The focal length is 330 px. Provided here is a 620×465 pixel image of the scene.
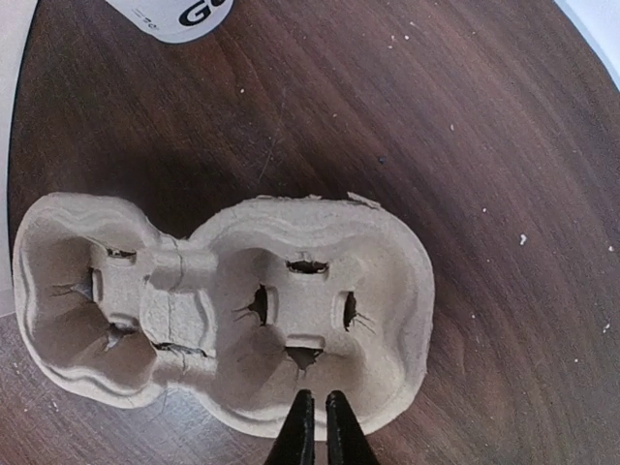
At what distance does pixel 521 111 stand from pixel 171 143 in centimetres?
20.9

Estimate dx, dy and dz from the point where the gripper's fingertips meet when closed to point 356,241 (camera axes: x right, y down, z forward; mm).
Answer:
(15, -50, 38)

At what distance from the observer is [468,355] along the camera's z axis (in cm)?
16.9

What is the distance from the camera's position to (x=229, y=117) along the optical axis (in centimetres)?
16.8

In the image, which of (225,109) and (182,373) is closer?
(182,373)

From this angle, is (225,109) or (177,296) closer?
(177,296)

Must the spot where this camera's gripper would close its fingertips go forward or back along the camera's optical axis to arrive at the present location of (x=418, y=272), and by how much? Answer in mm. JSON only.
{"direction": "forward", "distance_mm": 32}

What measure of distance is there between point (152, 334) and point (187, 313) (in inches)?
0.89

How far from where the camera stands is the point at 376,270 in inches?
5.53

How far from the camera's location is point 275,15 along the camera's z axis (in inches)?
6.54

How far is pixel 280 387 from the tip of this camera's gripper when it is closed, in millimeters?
57

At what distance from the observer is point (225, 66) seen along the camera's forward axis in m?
0.167

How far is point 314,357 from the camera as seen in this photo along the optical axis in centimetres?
16.4

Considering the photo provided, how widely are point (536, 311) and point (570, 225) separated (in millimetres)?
60

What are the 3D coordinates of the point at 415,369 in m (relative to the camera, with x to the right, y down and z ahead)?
(0.042, 0.058, 0.124)

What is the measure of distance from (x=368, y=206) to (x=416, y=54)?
0.354 feet

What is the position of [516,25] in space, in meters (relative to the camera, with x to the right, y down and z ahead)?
(0.138, -0.139, 0.164)

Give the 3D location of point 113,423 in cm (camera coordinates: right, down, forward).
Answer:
(-14.1, 13.6, 17.3)

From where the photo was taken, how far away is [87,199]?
4.97 inches

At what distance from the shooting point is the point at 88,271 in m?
0.166

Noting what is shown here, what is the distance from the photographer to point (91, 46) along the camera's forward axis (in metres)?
0.168

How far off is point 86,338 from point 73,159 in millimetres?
113

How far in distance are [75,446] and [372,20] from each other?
1.226 ft

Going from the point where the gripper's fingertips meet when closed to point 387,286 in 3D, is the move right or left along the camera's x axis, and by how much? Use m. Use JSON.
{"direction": "right", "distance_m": 0.029}

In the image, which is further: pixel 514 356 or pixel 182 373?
pixel 514 356
